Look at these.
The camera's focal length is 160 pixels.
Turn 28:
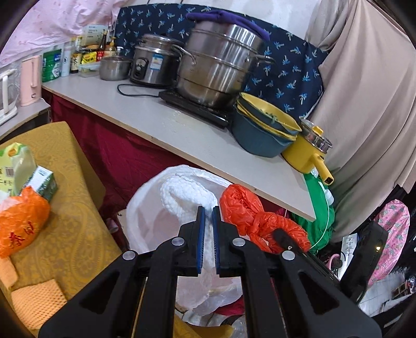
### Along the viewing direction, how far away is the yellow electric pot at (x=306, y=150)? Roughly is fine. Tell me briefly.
That's 0.49 meters.

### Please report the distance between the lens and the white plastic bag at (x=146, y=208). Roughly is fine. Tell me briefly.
It's roughly 0.23 meters from the lens.

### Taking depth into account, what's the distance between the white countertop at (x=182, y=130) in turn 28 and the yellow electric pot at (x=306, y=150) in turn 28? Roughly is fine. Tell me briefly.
Roughly 0.43 meters in a straight line.

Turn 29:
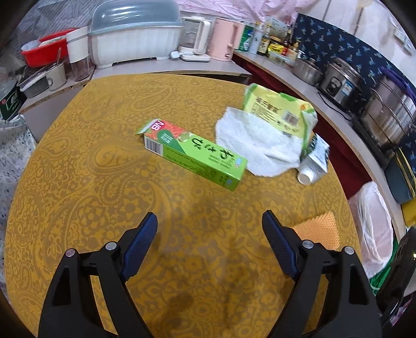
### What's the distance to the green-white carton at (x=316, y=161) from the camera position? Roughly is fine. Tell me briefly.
The camera is 0.22 meters from the green-white carton at (x=316, y=161).

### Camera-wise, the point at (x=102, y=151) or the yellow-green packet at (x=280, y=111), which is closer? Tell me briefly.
The closer one is the point at (x=102, y=151).

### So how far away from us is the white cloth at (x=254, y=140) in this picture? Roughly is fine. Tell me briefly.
It's 0.28 meters away.

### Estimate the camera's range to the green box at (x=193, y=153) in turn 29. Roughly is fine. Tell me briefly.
The green box at (x=193, y=153) in turn 29 sits about 0.21 meters away.

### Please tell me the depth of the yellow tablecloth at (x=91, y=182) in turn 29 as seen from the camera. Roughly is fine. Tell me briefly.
The camera is 0.18 meters from the yellow tablecloth at (x=91, y=182) in turn 29.

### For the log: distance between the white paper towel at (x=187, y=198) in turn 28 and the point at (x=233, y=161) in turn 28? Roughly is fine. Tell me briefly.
Close to 0.29 meters.

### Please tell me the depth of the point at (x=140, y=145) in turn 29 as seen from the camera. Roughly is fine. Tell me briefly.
I'd say 0.23 meters.

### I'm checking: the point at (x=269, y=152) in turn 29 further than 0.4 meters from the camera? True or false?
False.

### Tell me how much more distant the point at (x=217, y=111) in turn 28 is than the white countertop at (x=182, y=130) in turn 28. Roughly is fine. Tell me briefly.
That's about 0.09 meters.

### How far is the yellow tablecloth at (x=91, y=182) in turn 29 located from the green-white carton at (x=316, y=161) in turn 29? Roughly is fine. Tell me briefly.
~0.35 meters

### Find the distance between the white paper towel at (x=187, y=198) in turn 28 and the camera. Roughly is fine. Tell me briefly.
Close to 0.14 meters.

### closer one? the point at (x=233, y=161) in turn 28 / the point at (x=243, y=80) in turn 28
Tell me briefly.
The point at (x=233, y=161) in turn 28.

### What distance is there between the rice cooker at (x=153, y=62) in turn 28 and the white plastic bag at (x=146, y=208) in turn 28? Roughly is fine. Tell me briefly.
Somewhere around 0.64 meters.

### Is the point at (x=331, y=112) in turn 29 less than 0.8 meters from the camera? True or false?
True.

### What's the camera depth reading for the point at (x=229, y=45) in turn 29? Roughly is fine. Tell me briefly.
That's 0.63 meters.

